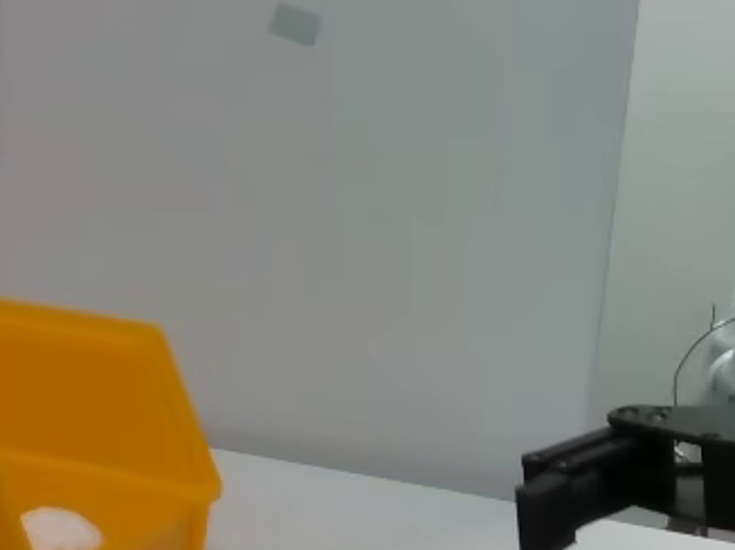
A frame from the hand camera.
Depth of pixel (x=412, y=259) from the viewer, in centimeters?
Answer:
approximately 82.7 centimeters
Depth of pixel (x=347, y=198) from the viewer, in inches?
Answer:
approximately 32.7 inches
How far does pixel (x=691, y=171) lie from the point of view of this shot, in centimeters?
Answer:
approximately 225.7 centimeters
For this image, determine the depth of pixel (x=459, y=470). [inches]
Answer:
approximately 32.8 inches
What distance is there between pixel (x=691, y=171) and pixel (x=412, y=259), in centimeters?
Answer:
approximately 152.5 centimeters
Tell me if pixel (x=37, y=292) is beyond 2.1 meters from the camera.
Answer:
no
